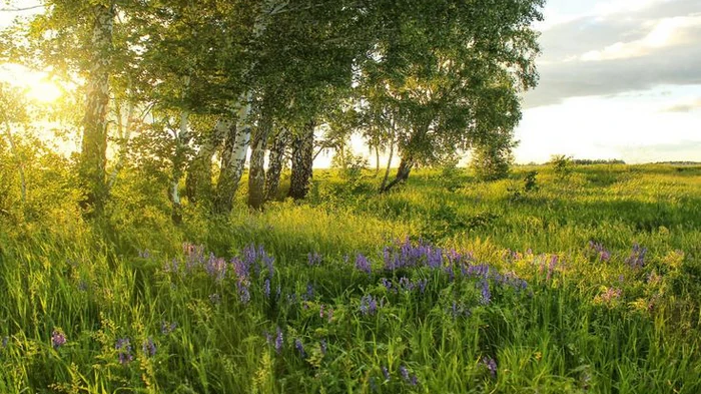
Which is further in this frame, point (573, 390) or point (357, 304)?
point (357, 304)

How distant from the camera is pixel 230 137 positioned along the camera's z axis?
1659 centimetres

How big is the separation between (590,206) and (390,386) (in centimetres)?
1174

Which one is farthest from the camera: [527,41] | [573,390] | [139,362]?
[527,41]

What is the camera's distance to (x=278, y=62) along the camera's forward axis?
10609mm

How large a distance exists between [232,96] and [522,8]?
15.1 metres

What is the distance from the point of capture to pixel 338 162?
17609mm

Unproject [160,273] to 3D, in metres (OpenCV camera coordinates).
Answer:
(-1.71, 0.69, 4.36)

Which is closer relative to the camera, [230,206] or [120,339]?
[120,339]

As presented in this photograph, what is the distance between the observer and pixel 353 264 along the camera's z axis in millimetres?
4863

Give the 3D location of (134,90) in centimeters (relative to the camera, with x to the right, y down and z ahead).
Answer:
(-530, -261, 1189)

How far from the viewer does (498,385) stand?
2.74m

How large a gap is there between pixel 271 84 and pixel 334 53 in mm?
1927

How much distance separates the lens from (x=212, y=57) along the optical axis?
31.7ft

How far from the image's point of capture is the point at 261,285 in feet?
14.2

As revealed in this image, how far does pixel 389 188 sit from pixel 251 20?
34.8 ft

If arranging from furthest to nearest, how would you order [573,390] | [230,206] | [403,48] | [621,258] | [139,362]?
1. [403,48]
2. [230,206]
3. [621,258]
4. [139,362]
5. [573,390]

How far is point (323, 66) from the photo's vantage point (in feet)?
37.8

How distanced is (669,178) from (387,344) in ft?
77.3

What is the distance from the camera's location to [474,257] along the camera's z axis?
5375 mm

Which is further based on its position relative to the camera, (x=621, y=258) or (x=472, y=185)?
(x=472, y=185)

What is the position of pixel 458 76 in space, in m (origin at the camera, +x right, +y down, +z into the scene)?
(4.87, -5.44, 21.92)

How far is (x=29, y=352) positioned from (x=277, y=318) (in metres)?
1.61
